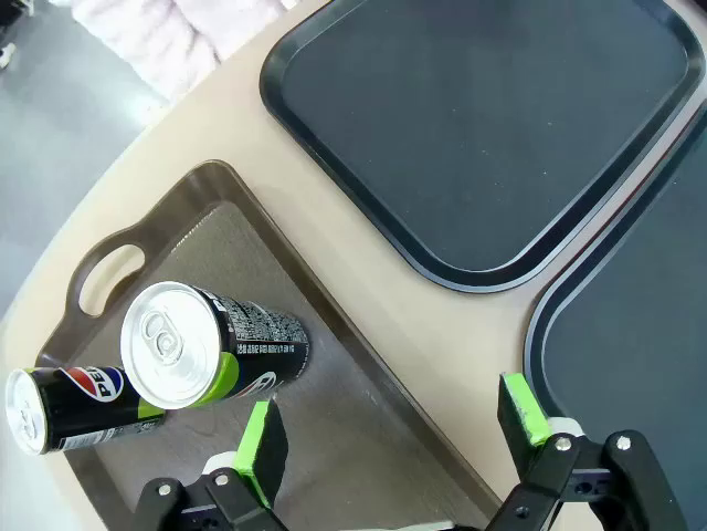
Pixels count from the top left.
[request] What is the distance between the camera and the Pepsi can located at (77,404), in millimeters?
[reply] Somewhere near 185 mm.
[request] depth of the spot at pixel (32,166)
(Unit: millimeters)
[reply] About 758 mm from the camera.
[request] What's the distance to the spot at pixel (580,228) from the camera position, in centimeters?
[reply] The spot at pixel (580,228) sits about 23.2 cm away.
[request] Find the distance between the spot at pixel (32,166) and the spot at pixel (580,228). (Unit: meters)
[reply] Approximately 1.121 m.
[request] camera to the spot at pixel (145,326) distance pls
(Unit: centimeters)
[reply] Looks like 15.2 cm.
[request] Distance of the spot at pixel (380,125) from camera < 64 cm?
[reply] yep
